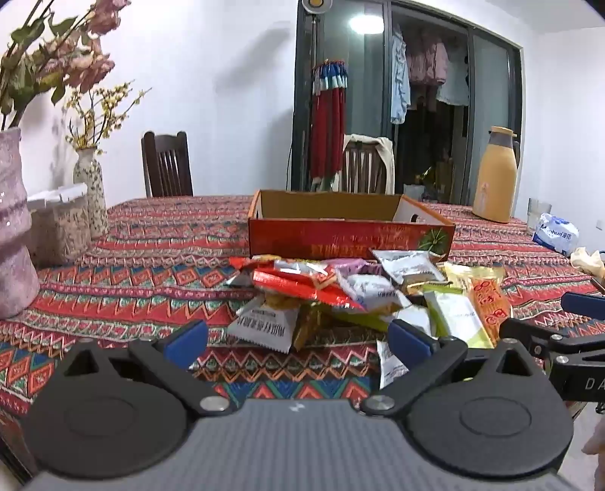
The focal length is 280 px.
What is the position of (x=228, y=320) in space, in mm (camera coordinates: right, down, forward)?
(-74, 72, 285)

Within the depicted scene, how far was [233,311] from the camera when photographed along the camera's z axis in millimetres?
302

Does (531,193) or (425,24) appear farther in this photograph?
(531,193)

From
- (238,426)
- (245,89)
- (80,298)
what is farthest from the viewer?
(245,89)

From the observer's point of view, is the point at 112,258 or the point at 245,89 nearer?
the point at 112,258

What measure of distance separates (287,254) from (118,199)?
0.671 m

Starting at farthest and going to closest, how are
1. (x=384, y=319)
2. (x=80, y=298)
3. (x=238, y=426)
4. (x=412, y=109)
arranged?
(x=412, y=109) → (x=80, y=298) → (x=384, y=319) → (x=238, y=426)

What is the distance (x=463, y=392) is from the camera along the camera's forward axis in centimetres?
5.8

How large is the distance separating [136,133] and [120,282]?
72.7cm

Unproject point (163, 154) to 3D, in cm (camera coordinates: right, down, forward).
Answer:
(-54.0, -39.1, 99.6)

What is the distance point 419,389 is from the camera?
64mm

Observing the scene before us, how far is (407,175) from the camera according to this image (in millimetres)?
3773

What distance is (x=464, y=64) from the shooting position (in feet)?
7.474

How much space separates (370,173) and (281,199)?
138.7 centimetres

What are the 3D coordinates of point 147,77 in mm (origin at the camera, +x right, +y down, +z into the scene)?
(-559, -644, 791)

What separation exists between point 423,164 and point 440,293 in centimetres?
406.7

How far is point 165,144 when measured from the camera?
101.2 centimetres

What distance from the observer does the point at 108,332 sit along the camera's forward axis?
0.242 metres

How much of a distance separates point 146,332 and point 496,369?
28.7cm

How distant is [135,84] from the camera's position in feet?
2.362

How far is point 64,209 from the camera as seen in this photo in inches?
13.76

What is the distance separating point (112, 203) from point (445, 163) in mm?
4181

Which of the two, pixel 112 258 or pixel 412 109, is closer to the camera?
pixel 112 258
